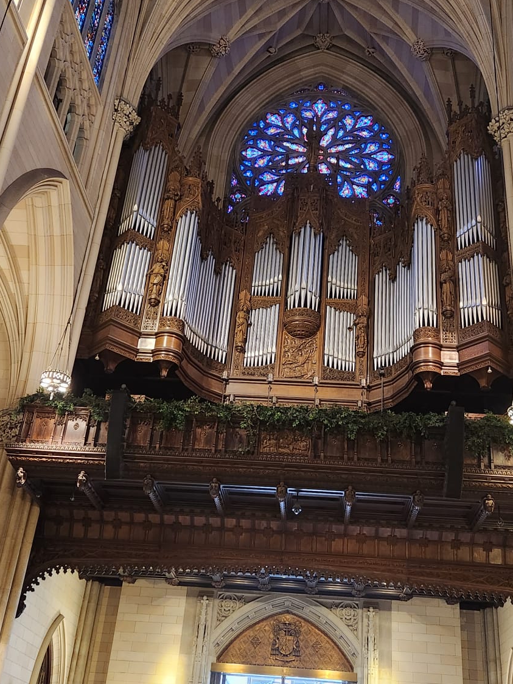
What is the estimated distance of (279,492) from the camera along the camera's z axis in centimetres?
1293

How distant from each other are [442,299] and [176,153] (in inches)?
279

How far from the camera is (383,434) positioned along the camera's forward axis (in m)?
12.8

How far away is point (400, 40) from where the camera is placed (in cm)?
2213

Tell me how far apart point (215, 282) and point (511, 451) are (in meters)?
7.93

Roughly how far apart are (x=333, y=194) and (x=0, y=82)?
958 centimetres

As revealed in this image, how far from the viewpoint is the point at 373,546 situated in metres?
14.0

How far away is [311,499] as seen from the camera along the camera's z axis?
13750mm

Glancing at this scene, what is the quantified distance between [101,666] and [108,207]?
1005cm

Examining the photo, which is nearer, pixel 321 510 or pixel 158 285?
pixel 321 510

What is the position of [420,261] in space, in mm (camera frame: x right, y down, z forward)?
(3400, -1661, 17134)

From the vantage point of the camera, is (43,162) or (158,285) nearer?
(43,162)

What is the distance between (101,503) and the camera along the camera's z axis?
563 inches

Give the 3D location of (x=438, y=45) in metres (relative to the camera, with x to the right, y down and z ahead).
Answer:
(4.65, -7.56, 20.99)

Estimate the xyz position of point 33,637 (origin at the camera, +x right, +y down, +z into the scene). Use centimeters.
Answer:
(-425, 563, 1610)

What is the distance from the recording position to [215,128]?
74.3 ft

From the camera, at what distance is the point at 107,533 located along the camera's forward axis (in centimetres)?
1466

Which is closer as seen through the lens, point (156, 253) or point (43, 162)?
point (43, 162)

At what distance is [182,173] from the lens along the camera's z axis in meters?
18.8

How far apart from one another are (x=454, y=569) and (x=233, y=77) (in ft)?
48.3

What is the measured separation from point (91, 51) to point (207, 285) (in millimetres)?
5369
